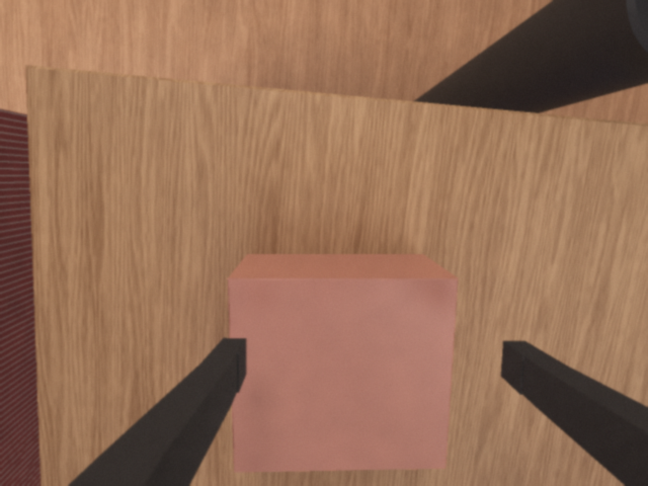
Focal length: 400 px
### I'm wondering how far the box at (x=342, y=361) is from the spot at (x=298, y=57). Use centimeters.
101.4

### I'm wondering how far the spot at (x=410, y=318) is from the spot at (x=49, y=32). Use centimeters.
125.3

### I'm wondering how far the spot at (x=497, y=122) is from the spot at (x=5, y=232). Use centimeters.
74.1

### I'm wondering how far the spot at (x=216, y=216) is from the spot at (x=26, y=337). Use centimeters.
67.4

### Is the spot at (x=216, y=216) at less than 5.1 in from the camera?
No

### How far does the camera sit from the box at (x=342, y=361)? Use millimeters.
212

